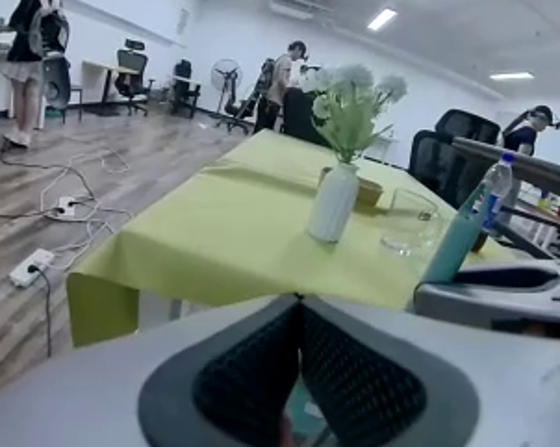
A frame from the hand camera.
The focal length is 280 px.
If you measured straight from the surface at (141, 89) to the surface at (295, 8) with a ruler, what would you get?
3.55 m
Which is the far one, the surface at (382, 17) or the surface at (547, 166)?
the surface at (382, 17)
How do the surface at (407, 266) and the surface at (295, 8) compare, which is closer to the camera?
the surface at (407, 266)
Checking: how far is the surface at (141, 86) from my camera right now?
3.87 m
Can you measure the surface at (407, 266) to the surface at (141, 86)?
4.75 m
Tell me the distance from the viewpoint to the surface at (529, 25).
2.73 m
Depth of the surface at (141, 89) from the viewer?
3.90 m
